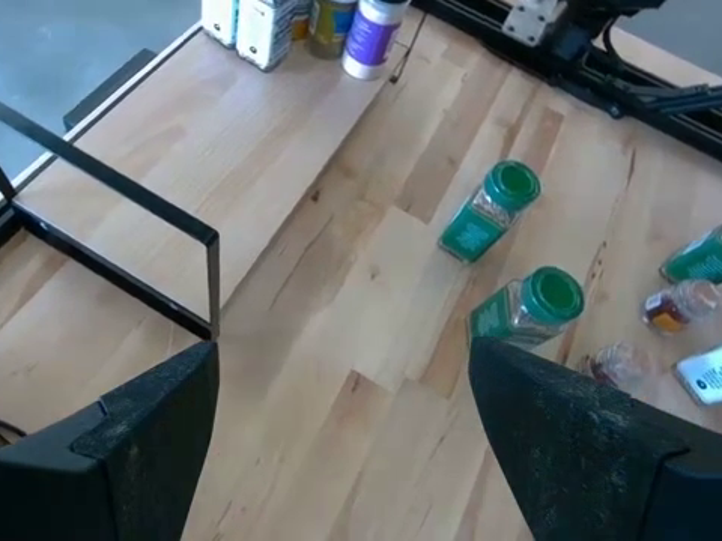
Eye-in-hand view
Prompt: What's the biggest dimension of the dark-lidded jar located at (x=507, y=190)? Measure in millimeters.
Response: about 108 mm

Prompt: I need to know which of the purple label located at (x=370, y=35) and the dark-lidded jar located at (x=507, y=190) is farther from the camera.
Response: the purple label

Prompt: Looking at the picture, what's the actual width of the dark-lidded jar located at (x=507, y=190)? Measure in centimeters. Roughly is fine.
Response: about 4 cm

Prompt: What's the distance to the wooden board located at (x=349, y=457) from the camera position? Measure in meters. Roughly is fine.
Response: about 0.39 m

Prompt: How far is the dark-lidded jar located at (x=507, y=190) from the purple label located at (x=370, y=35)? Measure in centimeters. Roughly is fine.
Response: about 21 cm

